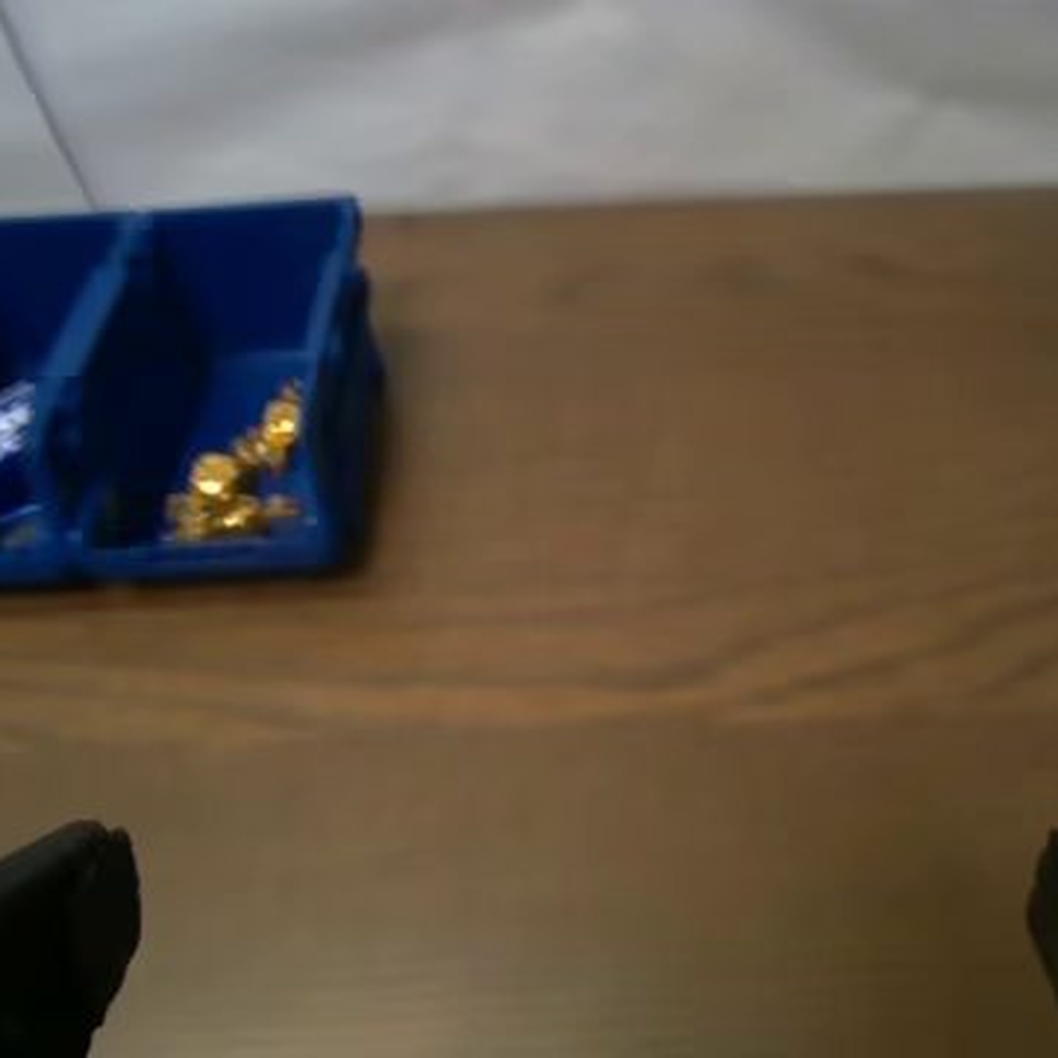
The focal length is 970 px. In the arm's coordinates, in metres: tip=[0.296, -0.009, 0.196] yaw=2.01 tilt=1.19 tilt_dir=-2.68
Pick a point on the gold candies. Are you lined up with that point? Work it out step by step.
Gold candies: pixel (239, 465)
Spot straight below the gripper: below the picture
Gap right in the picture ~ -0.164 m
Gap up in the picture ~ 0.241 m
Picture right, in the arm's axes = (cos(yaw), sin(yaw)) = (cos(2.01), sin(2.01)) = (-0.425, 0.905)
Picture up, in the arm's axes = (-sin(yaw), cos(yaw)) = (-0.905, -0.425)
Move = gap right * picture right + gap up * picture up = -0.164 * (-0.425, 0.905) + 0.241 * (-0.905, -0.425) = (-0.148, -0.251) m
Target = tip + move = (0.296, -0.009) + (-0.148, -0.251) = (0.148, -0.260) m
Length of the move = sqrt((-0.148)**2 + (-0.251)**2) = 0.291 m
Lined up (within 0.02 m)? 0.291 >= 0.02, so no
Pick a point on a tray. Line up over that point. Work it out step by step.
Tray: pixel (342, 386)
Spot straight below the gripper: below the picture
Gap right in the picture ~ -0.111 m
Gap up in the picture ~ 0.246 m
Picture right, in the arm's axes = (cos(yaw), sin(yaw)) = (cos(2.01), sin(2.01)) = (-0.425, 0.905)
Picture up, in the arm's axes = (-sin(yaw), cos(yaw)) = (-0.905, -0.425)
Move = gap right * picture right + gap up * picture up = -0.111 * (-0.425, 0.905) + 0.246 * (-0.905, -0.425) = (-0.175, -0.205) m
Target = tip + move = (0.296, -0.009) + (-0.175, -0.205) = (0.121, -0.214) m
Length of the move = sqrt((-0.175)**2 + (-0.205)**2) = 0.270 m
Lined up already (within 0.02 m)? 0.270 >= 0.02, so no
